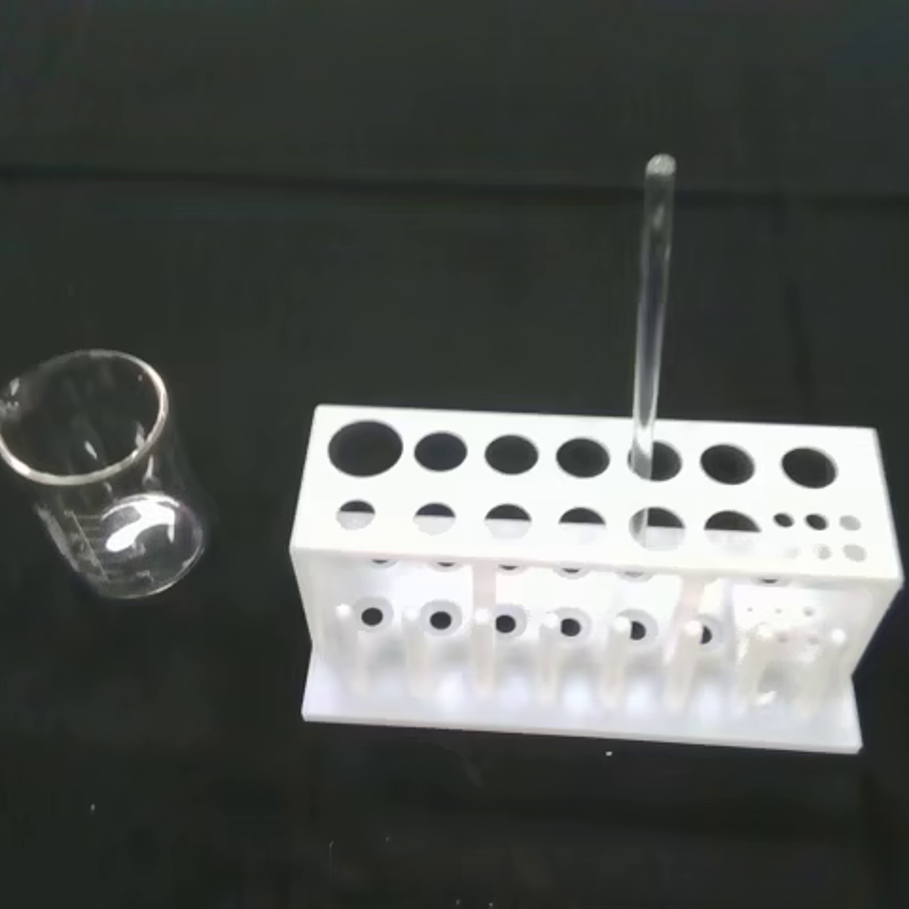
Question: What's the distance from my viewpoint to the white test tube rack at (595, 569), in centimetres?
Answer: 43.3 centimetres

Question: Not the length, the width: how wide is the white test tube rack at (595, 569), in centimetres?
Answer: 13.2 centimetres

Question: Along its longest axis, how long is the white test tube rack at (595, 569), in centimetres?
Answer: 22.7 centimetres

